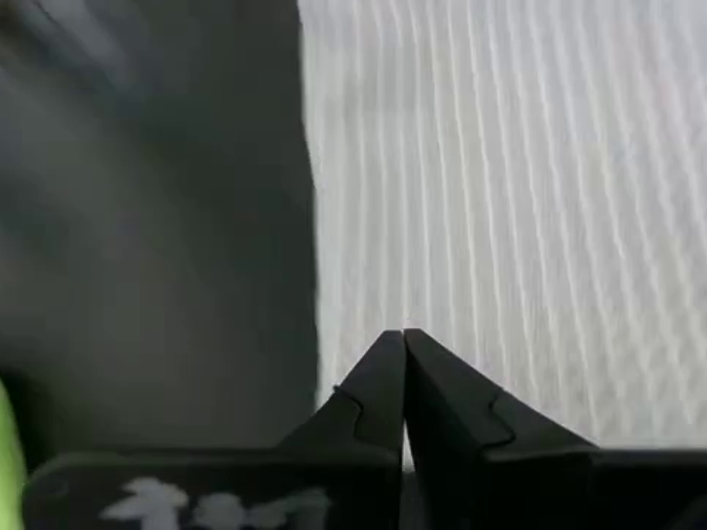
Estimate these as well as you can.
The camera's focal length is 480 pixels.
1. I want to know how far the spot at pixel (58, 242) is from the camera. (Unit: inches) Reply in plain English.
About 9.4 in.
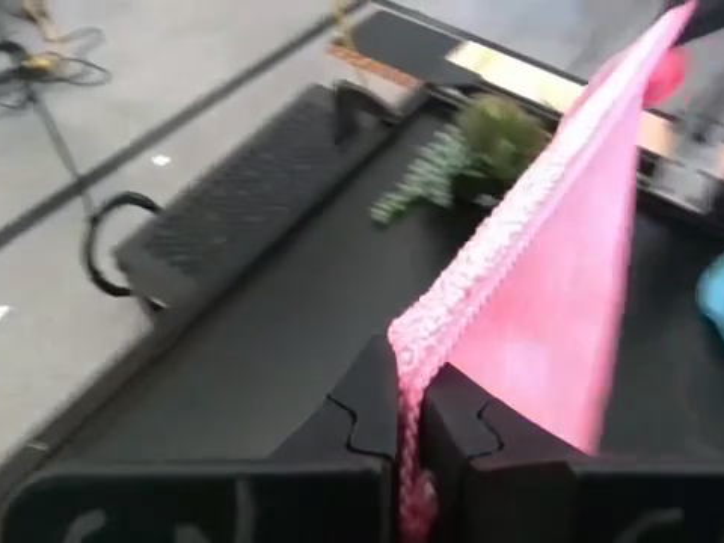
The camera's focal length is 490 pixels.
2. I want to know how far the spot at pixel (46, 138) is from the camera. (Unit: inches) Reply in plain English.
About 69.3 in.
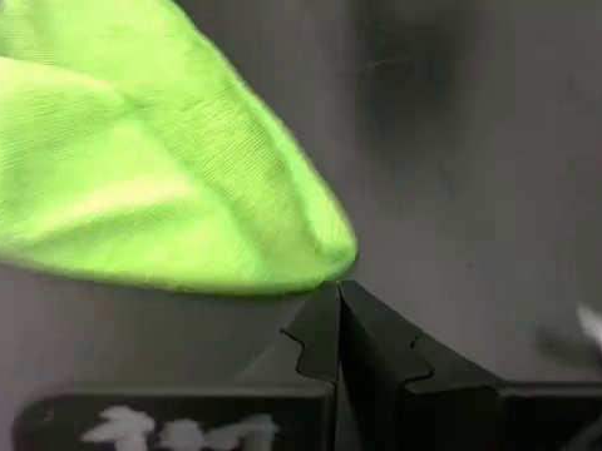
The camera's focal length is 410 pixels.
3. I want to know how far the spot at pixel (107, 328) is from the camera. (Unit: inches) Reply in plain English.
About 7.2 in.
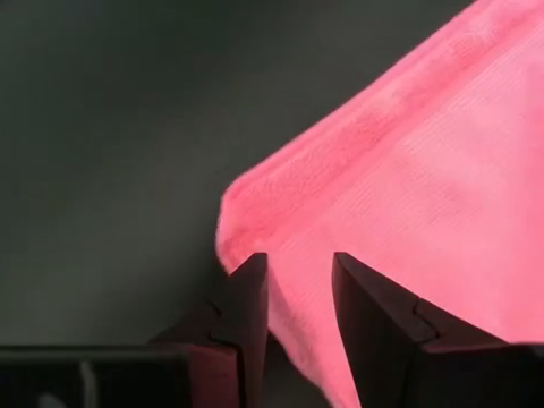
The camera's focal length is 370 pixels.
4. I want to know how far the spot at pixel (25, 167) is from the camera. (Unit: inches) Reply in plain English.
About 5.7 in.
